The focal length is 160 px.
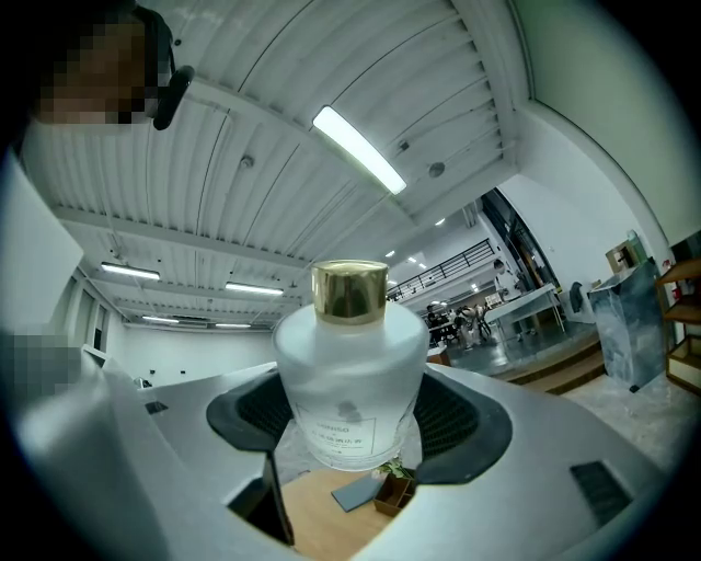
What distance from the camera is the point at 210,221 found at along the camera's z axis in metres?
1.793

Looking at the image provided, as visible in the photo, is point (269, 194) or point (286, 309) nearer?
point (269, 194)

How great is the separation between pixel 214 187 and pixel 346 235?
2026 millimetres

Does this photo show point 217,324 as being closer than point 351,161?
No

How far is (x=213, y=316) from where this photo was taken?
14.524 feet

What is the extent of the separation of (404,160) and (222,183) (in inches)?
85.51

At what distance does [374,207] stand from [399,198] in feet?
1.646

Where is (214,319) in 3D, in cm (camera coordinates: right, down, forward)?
(-483.4, 129.1, 464.5)

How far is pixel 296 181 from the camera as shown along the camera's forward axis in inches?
67.18

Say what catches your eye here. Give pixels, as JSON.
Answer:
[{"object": "gold cap", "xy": [351, 292]}]

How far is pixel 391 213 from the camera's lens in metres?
2.565

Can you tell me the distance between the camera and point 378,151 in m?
1.286

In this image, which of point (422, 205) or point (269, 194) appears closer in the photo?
point (269, 194)

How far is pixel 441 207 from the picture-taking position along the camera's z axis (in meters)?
2.444

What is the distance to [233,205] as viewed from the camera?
1720mm

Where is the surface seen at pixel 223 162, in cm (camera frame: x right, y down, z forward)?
(-133.9, -123.3, 121.6)

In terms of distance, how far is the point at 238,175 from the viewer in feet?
4.630

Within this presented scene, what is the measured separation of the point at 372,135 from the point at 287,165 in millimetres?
970
